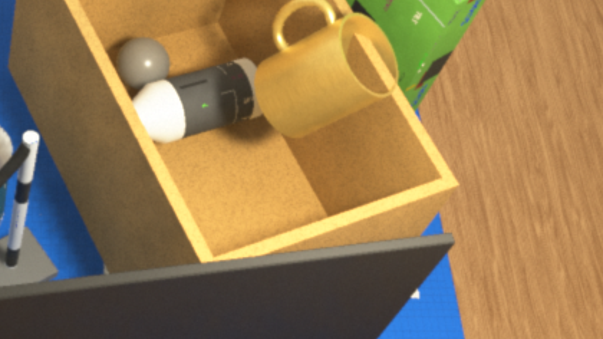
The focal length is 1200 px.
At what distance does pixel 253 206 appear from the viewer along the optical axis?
4.204ft

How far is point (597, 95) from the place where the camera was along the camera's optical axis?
8.239ft

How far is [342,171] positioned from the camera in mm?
1247

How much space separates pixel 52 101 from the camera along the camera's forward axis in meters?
1.194

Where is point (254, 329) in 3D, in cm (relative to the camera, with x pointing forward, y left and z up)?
(83.0, 3.2, -11.1)

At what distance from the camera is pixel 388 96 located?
1.135m

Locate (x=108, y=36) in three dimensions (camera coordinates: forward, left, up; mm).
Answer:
(1314, 209, 143)

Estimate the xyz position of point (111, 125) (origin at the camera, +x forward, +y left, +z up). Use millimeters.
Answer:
(1070, 168, 39)

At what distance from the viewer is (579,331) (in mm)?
2186

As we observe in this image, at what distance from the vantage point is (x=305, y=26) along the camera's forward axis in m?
1.232

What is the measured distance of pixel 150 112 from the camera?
1.242 m

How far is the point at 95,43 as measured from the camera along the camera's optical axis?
1.065 m
